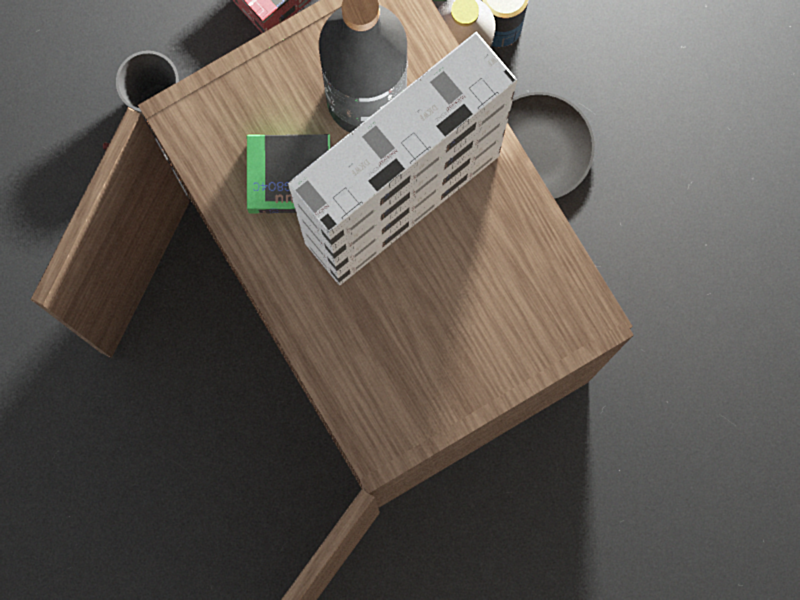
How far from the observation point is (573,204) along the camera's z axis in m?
2.33

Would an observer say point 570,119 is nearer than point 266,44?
No

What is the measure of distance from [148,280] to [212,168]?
450 millimetres

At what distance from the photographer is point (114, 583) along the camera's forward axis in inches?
89.41

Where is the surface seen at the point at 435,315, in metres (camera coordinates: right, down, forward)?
(0.033, 0.014, 1.863)

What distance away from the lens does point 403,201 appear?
1710mm

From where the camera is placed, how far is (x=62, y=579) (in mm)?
2272

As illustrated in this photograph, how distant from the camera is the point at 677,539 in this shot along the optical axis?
2.28 m

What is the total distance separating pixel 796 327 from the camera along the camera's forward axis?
2.31 metres

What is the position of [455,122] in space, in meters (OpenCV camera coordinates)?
(0.044, -0.141, 1.590)

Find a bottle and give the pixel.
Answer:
(362,61)

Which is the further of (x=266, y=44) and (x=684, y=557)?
(x=684, y=557)

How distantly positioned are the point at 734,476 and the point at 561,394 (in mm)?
244

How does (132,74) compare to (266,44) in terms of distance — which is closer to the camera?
(266,44)

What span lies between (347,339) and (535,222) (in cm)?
20.7

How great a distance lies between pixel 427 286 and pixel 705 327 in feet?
1.82

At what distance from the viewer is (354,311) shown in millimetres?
1863

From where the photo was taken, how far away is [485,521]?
228.1 centimetres
